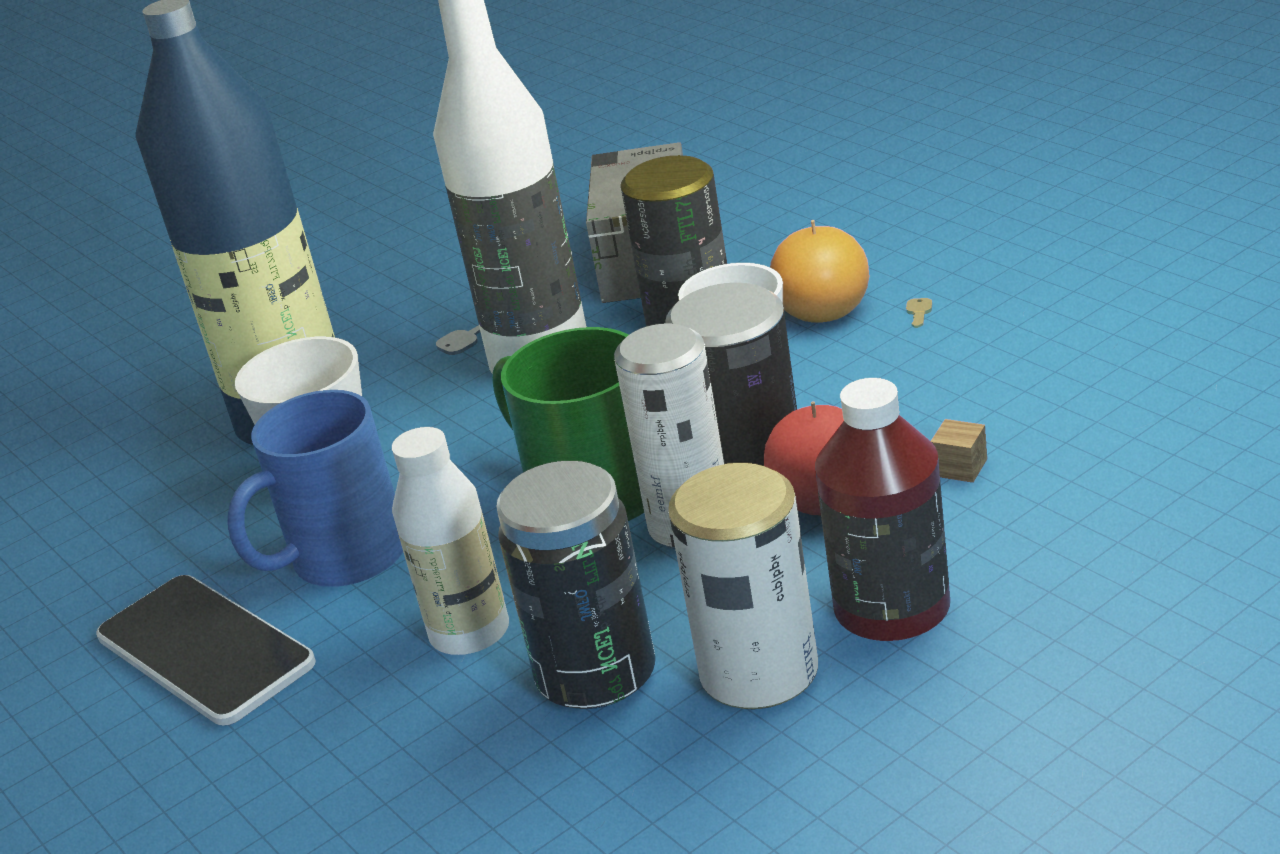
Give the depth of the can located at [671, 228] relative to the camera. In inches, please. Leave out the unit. 49.9
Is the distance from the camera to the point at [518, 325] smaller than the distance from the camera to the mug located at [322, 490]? no
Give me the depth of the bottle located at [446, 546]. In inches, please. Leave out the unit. 40.3
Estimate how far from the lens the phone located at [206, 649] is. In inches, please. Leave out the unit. 43.1
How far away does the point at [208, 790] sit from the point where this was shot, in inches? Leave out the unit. 39.5
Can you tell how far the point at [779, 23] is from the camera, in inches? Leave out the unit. 71.6
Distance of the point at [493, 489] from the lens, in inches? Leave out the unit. 47.4
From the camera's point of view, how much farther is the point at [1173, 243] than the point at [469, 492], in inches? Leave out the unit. 11.9
